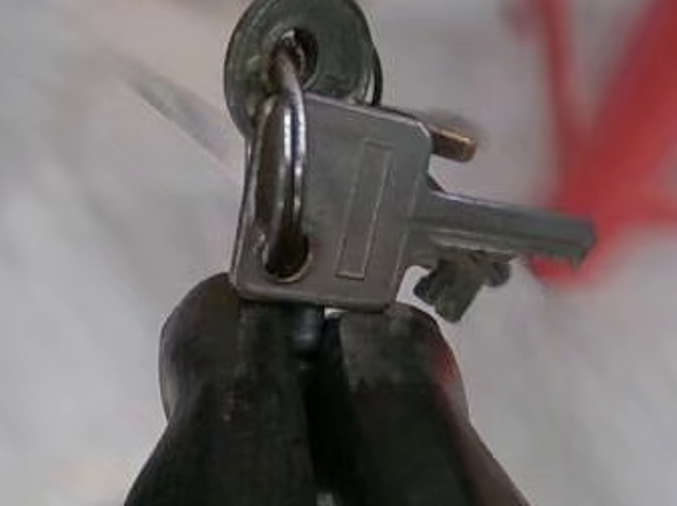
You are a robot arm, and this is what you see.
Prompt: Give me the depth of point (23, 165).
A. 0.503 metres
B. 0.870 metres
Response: B. 0.870 metres

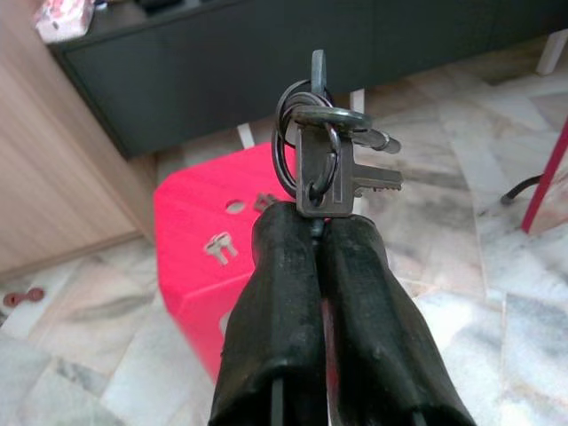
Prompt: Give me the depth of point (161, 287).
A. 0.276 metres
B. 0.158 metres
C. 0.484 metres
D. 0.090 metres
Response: C. 0.484 metres

